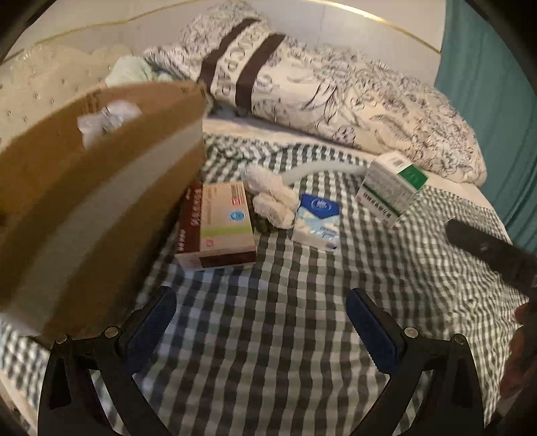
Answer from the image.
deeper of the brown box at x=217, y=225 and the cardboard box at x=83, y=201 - The brown box
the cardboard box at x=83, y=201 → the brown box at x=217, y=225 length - 5.0 inches
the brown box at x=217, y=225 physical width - 2.8 inches
